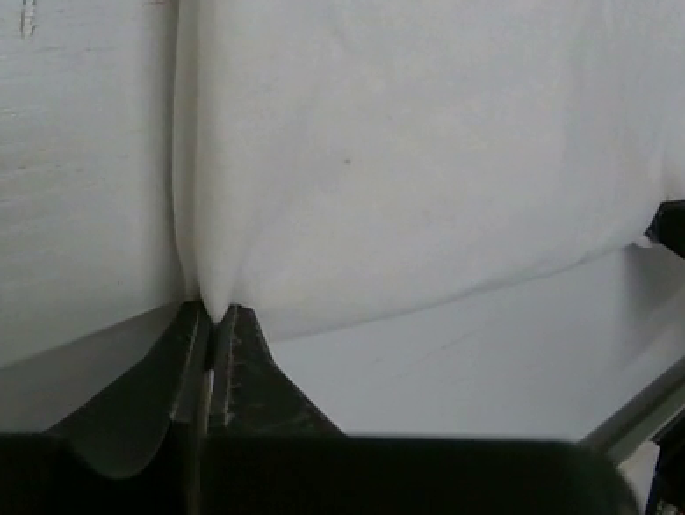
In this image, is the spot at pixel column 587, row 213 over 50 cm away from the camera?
No
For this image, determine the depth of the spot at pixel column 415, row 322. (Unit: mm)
213 mm
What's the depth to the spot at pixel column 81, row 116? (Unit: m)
0.118 m
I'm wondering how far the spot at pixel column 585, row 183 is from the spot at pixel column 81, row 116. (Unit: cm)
19.3 cm
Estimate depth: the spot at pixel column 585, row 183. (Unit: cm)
25.9 cm
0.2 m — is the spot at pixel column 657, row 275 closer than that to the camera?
No
